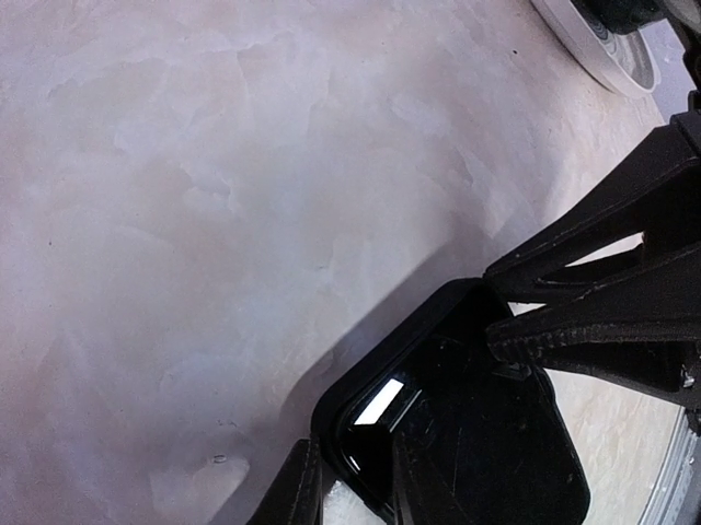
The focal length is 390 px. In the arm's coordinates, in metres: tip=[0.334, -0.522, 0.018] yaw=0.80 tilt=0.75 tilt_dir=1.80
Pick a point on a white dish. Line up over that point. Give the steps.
White dish: at (597, 44)
Spot straight below the gripper: (356, 454)
Offset right in the picture ~ 0.159 m
Offset up in the picture ~ 0.189 m
Picture right, in the arm's axes = (cos(yaw), sin(yaw)) = (cos(0.80), sin(0.80)) = (0.697, 0.717)
Picture up, in the arm's axes = (-sin(yaw), cos(yaw)) = (-0.717, 0.697)
Move = offset right * picture right + offset up * picture up = 0.159 * (0.697, 0.717) + 0.189 * (-0.717, 0.697) = (-0.025, 0.246) m
Target = tip + move = (0.334, -0.522) + (-0.025, 0.246) = (0.309, -0.276) m
Distance to move = sqrt((-0.025)**2 + 0.246**2) = 0.247 m
Already lined up (within 0.02 m)? 0.247 >= 0.02, so no
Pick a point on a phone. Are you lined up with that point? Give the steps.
Phone: at (482, 459)
Spot straight below the gripper: (356, 454)
Offset right in the picture ~ 0.045 m
Offset up in the picture ~ -0.012 m
Picture right, in the arm's axes = (cos(yaw), sin(yaw)) = (cos(0.80), sin(0.80)) = (0.697, 0.717)
Picture up, in the arm's axes = (-sin(yaw), cos(yaw)) = (-0.717, 0.697)
Move = offset right * picture right + offset up * picture up = 0.045 * (0.697, 0.717) + (-0.012) * (-0.717, 0.697) = (0.040, 0.024) m
Target = tip + move = (0.334, -0.522) + (0.040, 0.024) = (0.374, -0.498) m
Distance to move = sqrt(0.040**2 + 0.024**2) = 0.047 m
Lined up (within 0.02 m)? 0.047 >= 0.02, so no
